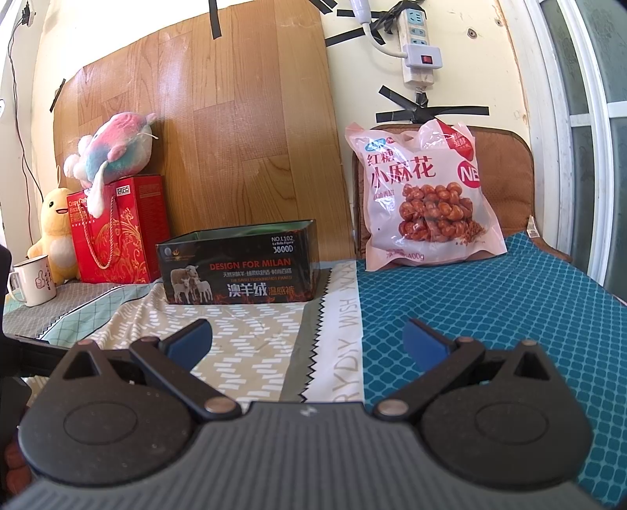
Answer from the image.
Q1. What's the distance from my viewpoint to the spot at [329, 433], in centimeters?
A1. 4.8 cm.

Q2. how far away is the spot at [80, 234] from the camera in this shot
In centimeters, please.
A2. 48.1 cm.

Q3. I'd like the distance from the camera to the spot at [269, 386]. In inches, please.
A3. 7.7 in.

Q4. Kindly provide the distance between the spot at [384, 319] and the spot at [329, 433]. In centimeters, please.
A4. 23.0 cm.

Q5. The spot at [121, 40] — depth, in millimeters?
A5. 469 mm.

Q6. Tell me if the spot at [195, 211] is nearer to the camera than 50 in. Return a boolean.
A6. True

